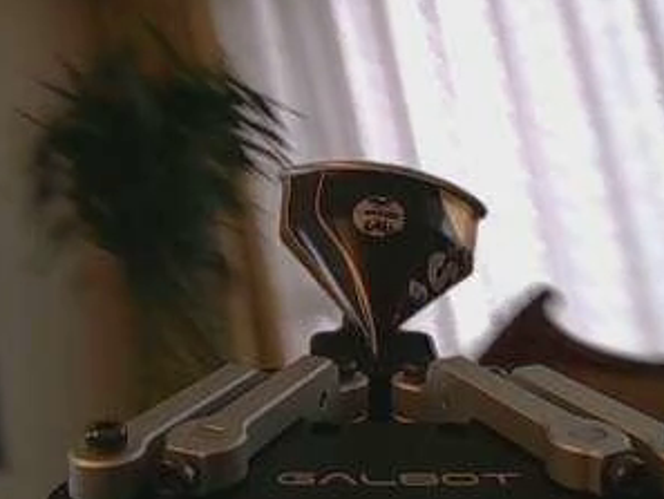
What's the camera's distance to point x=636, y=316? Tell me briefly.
Approximately 2.29 m.
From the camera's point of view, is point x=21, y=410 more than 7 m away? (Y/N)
N
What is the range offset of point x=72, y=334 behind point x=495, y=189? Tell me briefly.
Looks like 0.47 m.
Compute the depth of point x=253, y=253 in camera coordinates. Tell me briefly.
Depth: 2.88 m.
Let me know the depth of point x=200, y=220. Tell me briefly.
Roughly 2.23 m.
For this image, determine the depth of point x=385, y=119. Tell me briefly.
2.65 m.
